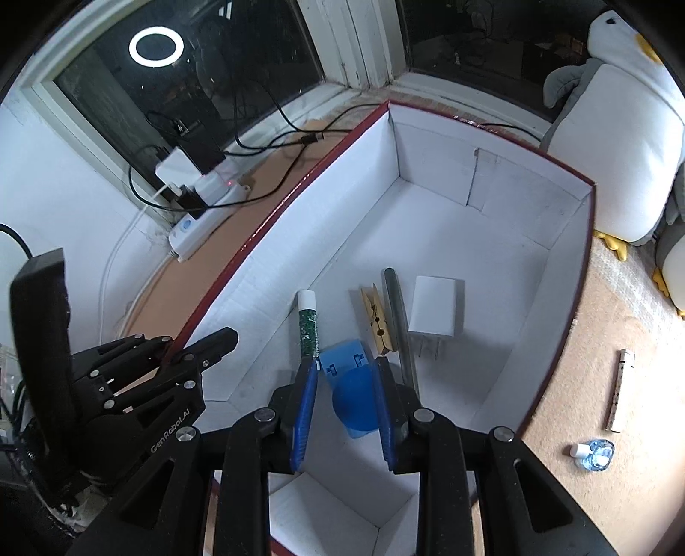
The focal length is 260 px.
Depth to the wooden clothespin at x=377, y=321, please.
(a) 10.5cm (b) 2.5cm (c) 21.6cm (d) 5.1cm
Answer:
(c)
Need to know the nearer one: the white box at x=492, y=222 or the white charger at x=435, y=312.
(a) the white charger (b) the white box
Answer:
(a)
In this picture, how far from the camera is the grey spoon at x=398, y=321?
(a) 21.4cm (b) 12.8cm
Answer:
(a)
